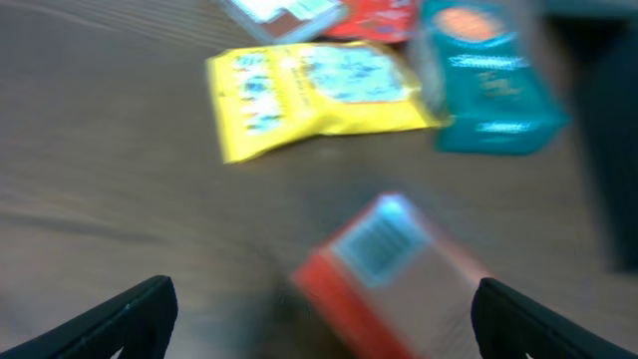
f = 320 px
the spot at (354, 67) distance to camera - 0.271 meters
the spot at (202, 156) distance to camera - 0.236 meters
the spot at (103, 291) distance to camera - 0.179 meters
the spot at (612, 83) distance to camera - 0.262 meters
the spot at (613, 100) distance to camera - 0.258 meters
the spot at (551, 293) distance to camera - 0.208 meters
